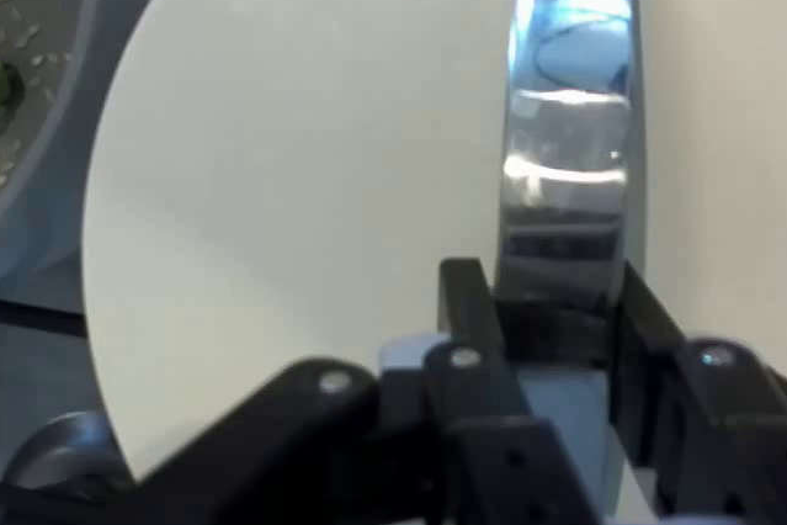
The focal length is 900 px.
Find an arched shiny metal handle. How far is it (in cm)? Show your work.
Location: (573, 117)
Endpoints: (509, 71), (637, 79)
Size in pixels = √((637 - 509)² + (79 - 71)²) = 128 px
True size ≈ 2.1 cm
Depth = focal length × true size / size in pixels = 900 × 2.1 / 128 = 14.8 cm
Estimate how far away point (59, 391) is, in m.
0.413
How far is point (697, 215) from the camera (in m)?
0.172
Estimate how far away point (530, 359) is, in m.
0.152
